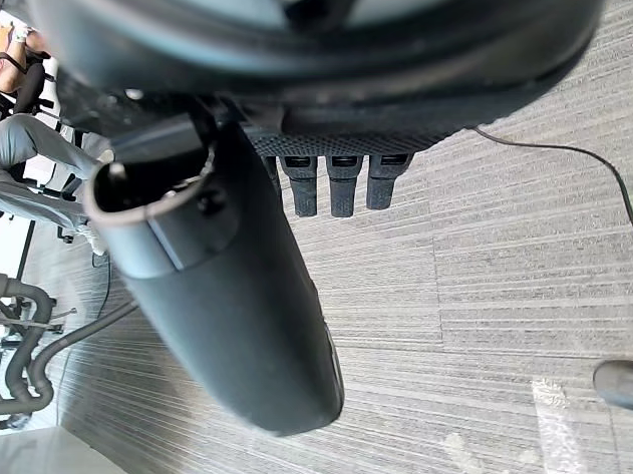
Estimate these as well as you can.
Compute the depth of the spot at (382, 249) in camera coordinates. Use inches. A rough figure will do.
28

What's the depth to the spot at (555, 157)? Use inches. A rough figure will do.
21

I need to know: is the spot at (111, 430) nearer the camera than the spot at (191, 347) is?
No

is the camera less than 10 in away from the spot at (346, 422)
No

does the spot at (273, 415) exceed 1.9 in in distance from the camera
Yes

